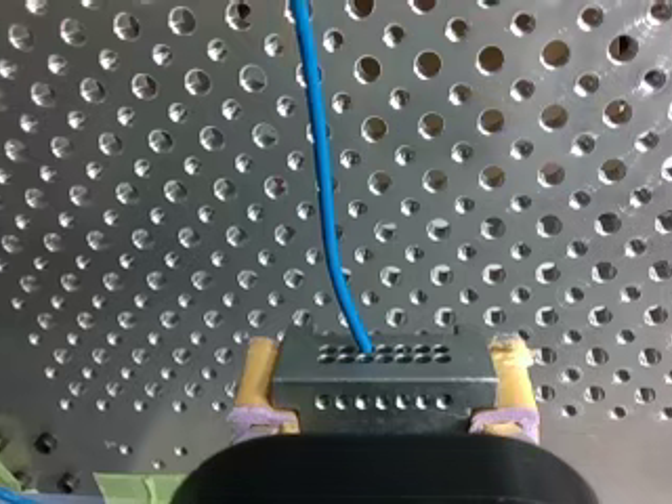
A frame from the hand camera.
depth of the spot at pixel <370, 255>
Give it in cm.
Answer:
24.8 cm
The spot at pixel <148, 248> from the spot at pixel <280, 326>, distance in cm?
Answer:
6.3 cm
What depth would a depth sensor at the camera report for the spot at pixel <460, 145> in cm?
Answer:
22.0 cm
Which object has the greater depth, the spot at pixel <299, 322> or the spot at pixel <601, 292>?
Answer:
The spot at pixel <299, 322>
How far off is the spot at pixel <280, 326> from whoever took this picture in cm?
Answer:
27.2 cm
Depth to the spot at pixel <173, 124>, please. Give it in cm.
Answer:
23.5 cm
